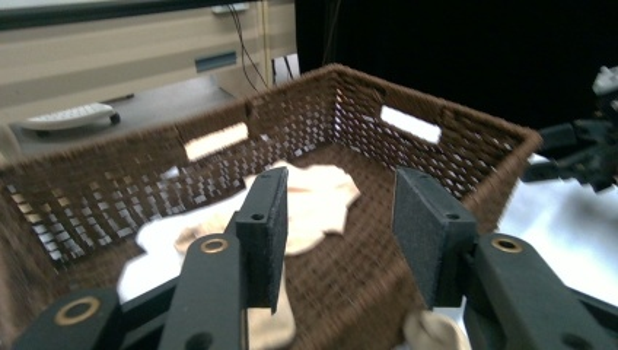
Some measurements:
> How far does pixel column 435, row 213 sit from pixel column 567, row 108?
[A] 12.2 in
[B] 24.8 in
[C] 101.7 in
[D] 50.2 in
D
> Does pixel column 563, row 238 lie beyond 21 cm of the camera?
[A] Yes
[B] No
A
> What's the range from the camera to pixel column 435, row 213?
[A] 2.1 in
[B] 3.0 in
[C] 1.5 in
B
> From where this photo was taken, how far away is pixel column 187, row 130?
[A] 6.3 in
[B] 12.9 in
B
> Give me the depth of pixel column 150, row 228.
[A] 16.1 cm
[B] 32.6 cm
B
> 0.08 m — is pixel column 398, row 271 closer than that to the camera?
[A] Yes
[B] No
B
